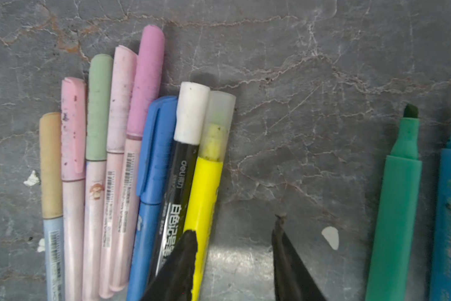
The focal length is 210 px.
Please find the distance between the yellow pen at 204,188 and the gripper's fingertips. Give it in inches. Roughly 1.2 inches.
